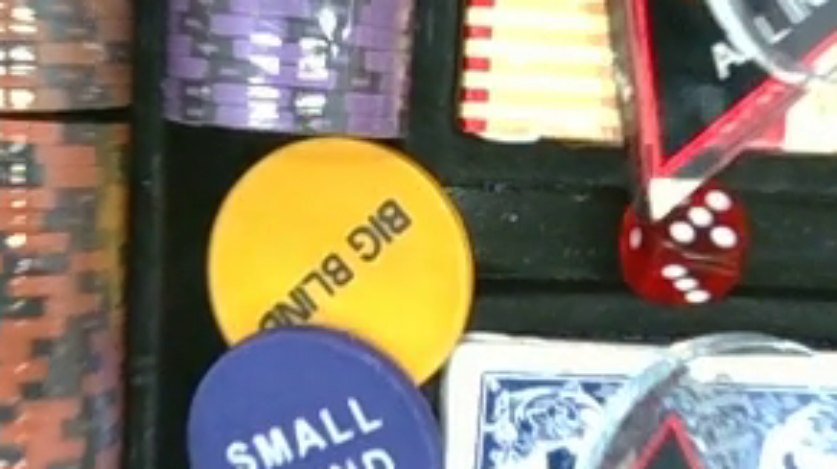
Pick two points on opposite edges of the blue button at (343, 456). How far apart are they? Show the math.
Actual size ~ 4.6 cm
Opposite edges: (191, 456), (441, 456)
Apparent size = 441 - 191 = 250 px
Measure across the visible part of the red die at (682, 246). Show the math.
Actual size ~ 2.2 cm
Opposite edges: (622, 246), (746, 246)
Apparent size = 746 - 622 = 124 px
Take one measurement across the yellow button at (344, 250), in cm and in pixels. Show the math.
Actual size ~ 4.7 cm
Opposite edges: (213, 223), (472, 278)
Apparent size = sqrt((472 - 213)**2 + (278 - 223)**2) = 265 px
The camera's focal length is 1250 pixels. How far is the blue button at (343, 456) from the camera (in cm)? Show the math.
Distance = focal length * actual size / apparent size = 1250 * 4.6 / 250 = 23.0 cm
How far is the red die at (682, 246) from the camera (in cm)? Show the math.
Distance = focal length * actual size / apparent size = 1250 * 2.2 / 124 = 22.2 cm
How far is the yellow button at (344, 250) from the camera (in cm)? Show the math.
Distance = focal length * actual size / apparent size = 1250 * 4.7 / 265 = 22.2 cm
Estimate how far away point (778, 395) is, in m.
0.23
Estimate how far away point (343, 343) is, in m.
0.21
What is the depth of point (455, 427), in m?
0.22
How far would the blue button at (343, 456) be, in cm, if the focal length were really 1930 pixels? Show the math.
Distance = focal length * actual size / apparent size = 1930 * 4.6 / 250 = 35.5 cm
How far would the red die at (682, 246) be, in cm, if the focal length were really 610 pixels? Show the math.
Distance = focal length * actual size / apparent size = 610 * 2.2 / 124 = 10.8 cm
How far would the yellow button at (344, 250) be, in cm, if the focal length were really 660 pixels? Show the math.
Distance = focal length * actual size / apparent size = 660 * 4.7 / 265 = 11.7 cm
